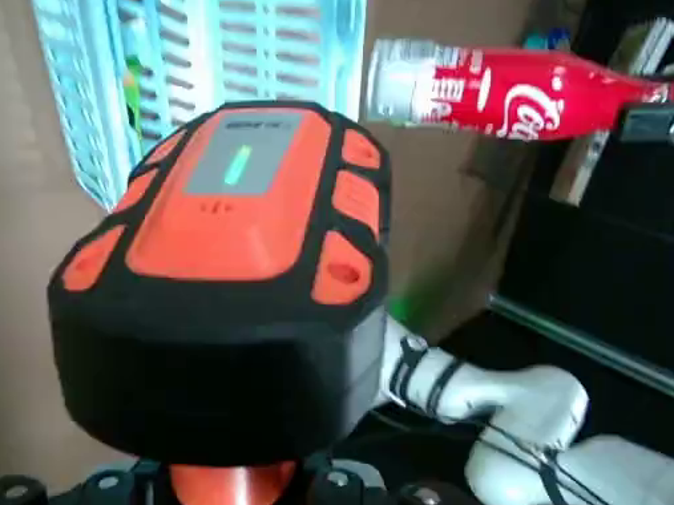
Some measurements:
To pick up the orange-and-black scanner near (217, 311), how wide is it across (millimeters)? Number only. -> 58
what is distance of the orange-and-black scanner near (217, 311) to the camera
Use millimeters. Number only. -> 80
